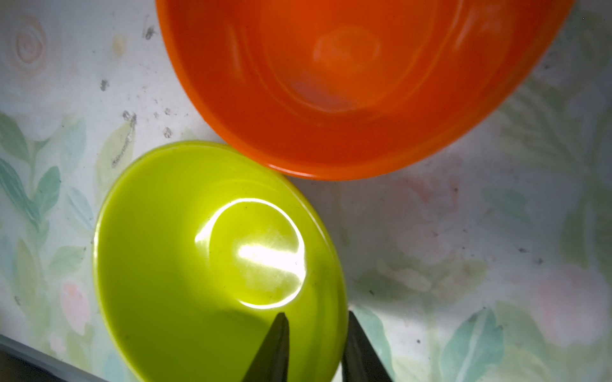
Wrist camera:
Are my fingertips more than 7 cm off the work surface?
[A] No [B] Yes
[A] No
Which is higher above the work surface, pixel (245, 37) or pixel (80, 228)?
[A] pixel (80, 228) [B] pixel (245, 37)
[B] pixel (245, 37)
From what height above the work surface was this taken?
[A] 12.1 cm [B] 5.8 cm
[A] 12.1 cm
